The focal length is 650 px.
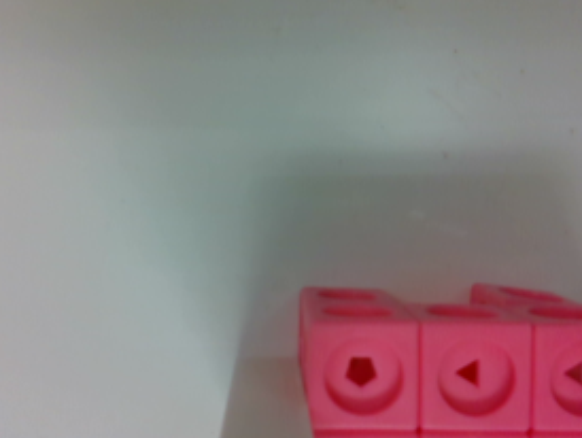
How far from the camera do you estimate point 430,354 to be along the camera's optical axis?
110mm

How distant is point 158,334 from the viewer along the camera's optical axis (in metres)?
0.149

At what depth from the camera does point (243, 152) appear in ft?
0.482

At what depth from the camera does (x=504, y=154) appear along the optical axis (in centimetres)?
14.9

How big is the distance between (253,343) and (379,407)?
0.046 m

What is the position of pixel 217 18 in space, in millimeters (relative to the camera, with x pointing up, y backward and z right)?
(45, -145, -16)

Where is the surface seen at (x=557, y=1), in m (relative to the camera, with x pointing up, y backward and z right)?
(0.049, -0.148, 0.060)

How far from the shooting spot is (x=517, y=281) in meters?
0.151

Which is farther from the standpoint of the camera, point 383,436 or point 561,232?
point 561,232

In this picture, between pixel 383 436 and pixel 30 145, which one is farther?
pixel 30 145

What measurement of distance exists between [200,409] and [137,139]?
2.48 inches

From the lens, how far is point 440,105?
14.8 centimetres

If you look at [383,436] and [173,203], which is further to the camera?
[173,203]

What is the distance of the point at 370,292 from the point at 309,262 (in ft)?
0.052

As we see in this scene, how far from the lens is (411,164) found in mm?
149

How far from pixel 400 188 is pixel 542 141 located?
0.112 feet

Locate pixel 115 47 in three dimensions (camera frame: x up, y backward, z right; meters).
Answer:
(0.038, -0.144, -0.039)

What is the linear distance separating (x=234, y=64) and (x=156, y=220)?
0.128ft

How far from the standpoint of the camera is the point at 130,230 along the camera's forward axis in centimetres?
14.7

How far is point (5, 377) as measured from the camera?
14.8cm

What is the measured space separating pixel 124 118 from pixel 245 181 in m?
0.030
